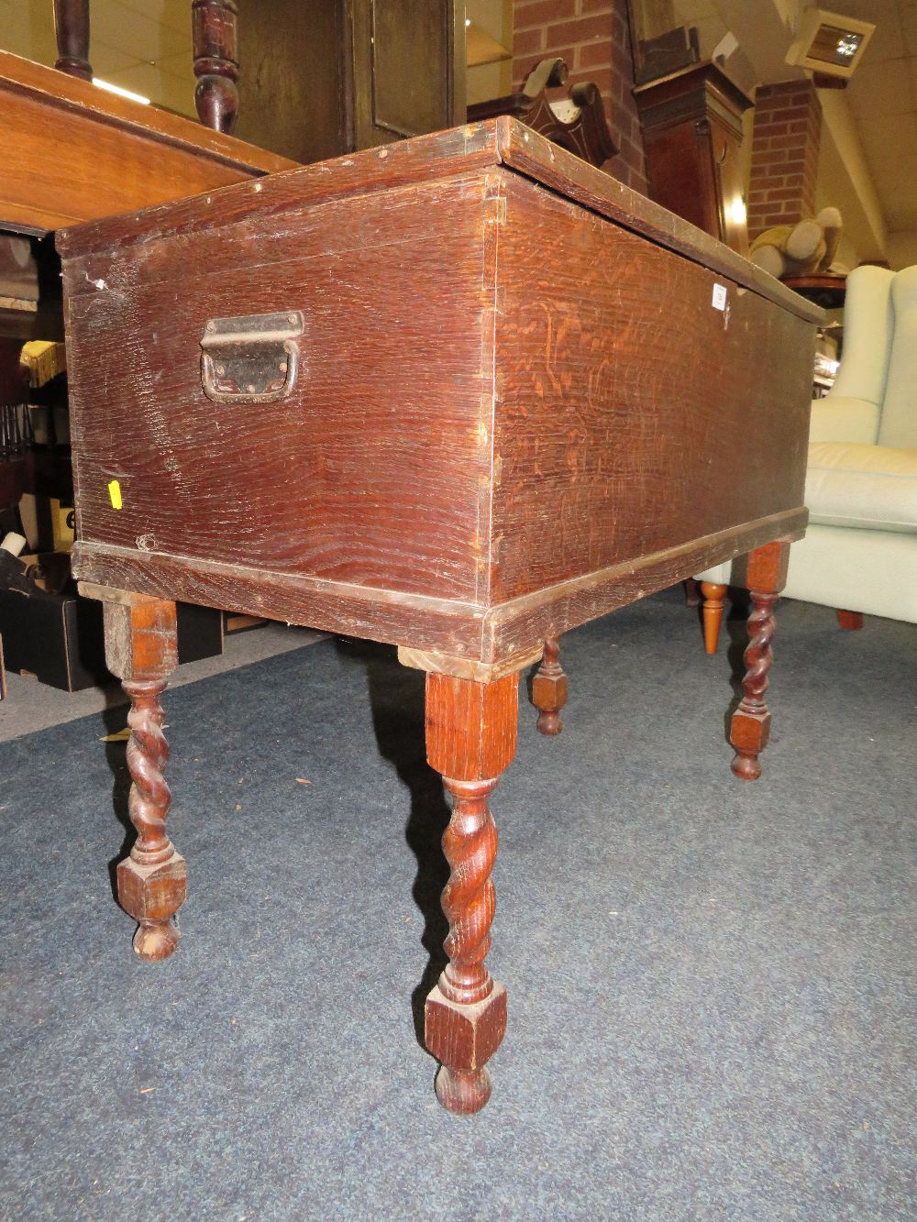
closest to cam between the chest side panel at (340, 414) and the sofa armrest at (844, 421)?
the chest side panel
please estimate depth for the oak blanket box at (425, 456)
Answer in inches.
approximately 38.2 in
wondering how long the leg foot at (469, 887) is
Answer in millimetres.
approximately 401 mm
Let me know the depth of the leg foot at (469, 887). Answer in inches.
approximately 41.5 in
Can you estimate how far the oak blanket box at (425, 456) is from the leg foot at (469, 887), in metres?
approximately 0.402 m
